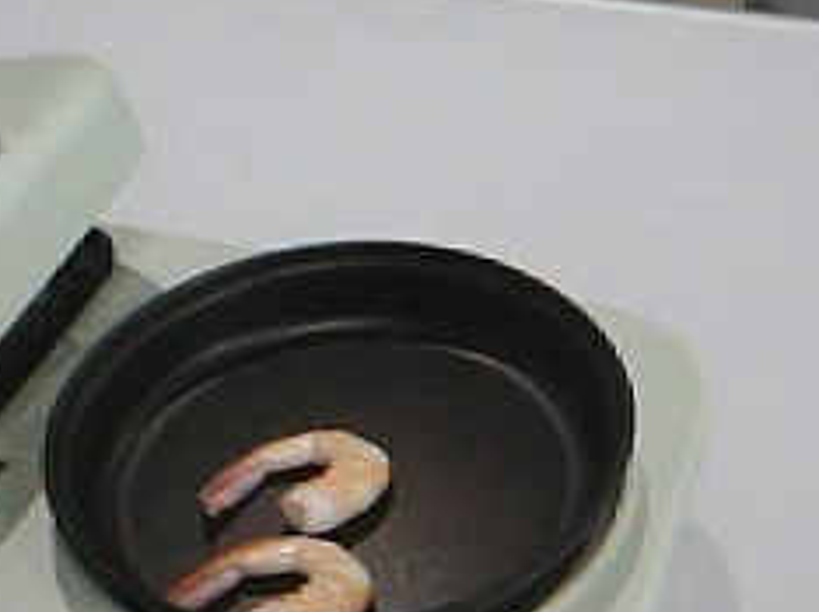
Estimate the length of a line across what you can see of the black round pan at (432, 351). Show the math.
Real size ≈ 16.3 cm
Opposite edges: (53, 415), (620, 482)
Size in the image = √((620 - 53)² + (482 - 415)²) = 571 px
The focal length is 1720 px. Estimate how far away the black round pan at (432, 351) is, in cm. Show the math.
Depth = focal length · real size / size in the image = 1720 · 16.3 / 571 = 49.1 cm
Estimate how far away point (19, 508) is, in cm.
48.4
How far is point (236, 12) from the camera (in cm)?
83.1
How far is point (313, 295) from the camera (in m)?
0.543
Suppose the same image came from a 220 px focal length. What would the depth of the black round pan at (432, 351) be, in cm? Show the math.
Depth = focal length · real size / size in the image = 220 · 16.3 / 571 = 6.3 cm
